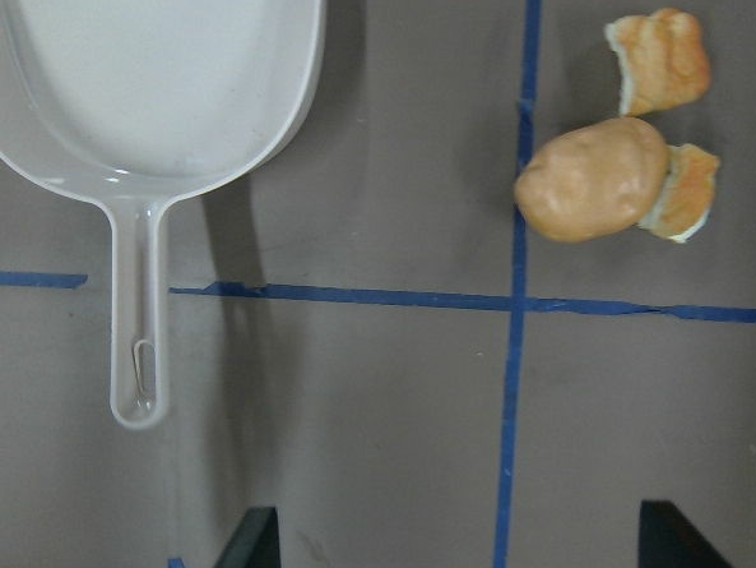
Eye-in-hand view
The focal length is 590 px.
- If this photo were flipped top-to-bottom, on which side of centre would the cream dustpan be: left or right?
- left
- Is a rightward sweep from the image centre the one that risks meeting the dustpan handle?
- no
